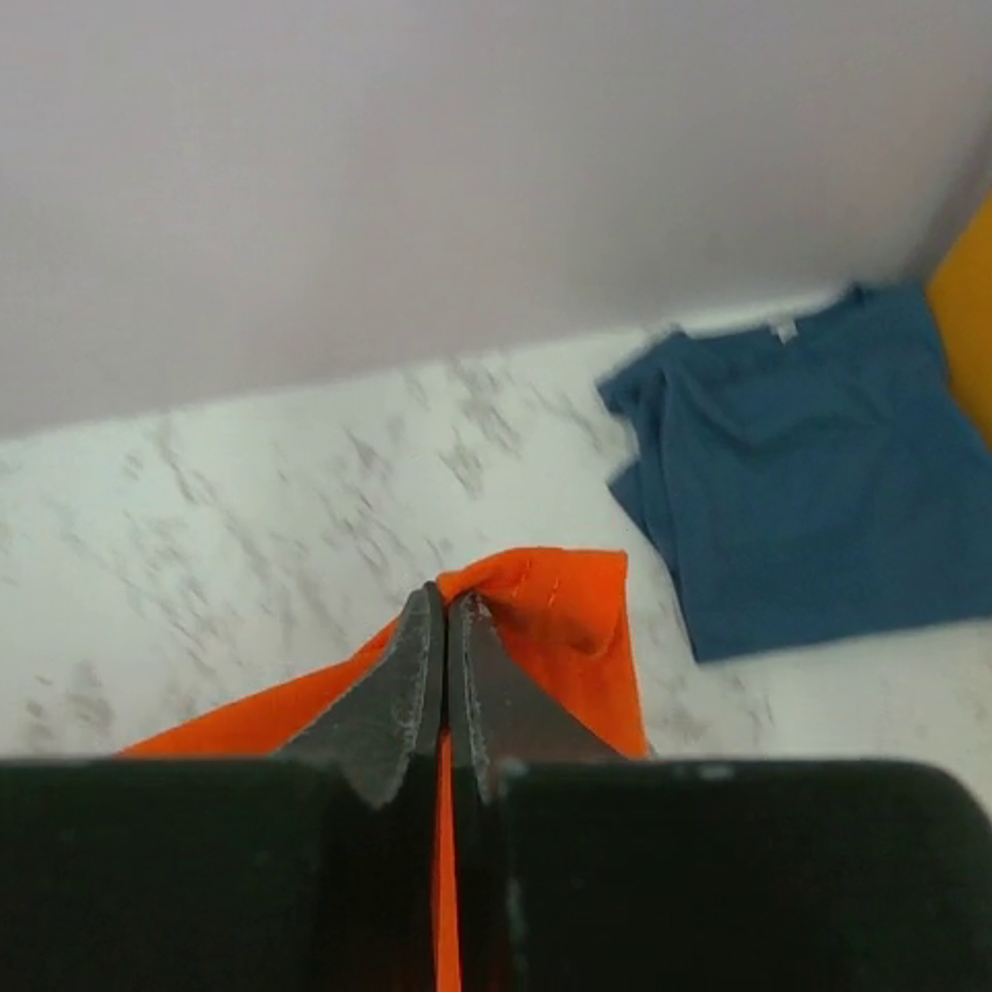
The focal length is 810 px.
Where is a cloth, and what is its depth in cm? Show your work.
Pixel: (815, 490)
Opposite edges: (635, 521), (981, 440)
Span in the image = √((981 - 635)² + (521 - 440)²) = 355 px
Actual span ≈ 24.2 cm
Distance = focal length × actual span / span in the image = 810 × 24.2 / 355 = 55.2 cm
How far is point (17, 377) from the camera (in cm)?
64.3
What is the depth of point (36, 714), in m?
0.58
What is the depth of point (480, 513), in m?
0.61
